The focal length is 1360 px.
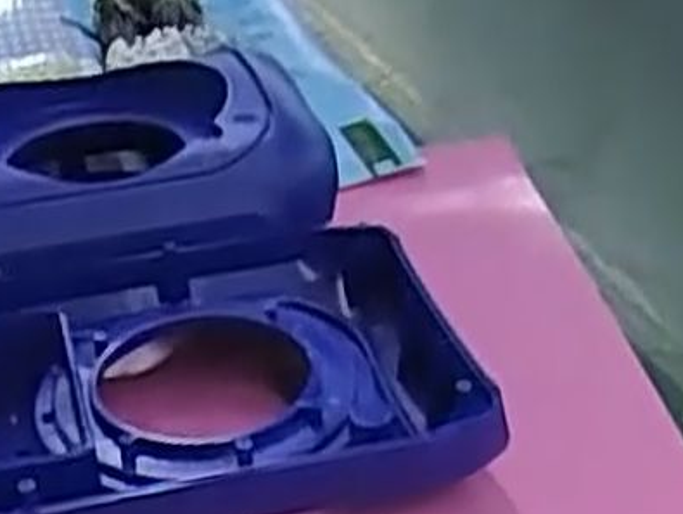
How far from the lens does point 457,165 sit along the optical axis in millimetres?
877

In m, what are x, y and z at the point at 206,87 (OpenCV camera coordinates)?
(-0.074, -0.093, 0.757)

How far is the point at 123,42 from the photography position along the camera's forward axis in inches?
40.71

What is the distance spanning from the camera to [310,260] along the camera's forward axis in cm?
69.4

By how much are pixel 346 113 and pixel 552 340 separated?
36.6cm

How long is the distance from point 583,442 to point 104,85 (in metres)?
0.368

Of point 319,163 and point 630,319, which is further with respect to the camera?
point 630,319

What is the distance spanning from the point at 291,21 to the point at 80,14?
0.230m

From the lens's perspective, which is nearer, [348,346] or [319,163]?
[348,346]

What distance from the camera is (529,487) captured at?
58.1 centimetres

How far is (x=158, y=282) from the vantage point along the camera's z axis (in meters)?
0.665

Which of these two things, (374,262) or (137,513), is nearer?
(137,513)

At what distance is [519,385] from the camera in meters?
0.625

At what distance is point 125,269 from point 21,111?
17.8cm

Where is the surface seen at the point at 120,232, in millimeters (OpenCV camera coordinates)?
(-108, -12, 662)

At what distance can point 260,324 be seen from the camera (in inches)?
25.35

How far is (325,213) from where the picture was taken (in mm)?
707

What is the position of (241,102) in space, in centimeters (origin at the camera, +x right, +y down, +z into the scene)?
(-5.3, -8.1, 72.4)

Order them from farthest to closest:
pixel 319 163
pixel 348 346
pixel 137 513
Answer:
pixel 319 163, pixel 348 346, pixel 137 513

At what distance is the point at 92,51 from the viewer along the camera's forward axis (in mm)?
1074

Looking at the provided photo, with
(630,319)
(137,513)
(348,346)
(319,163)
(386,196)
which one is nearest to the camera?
(137,513)

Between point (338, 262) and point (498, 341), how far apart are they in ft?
0.312

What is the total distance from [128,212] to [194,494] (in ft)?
0.626
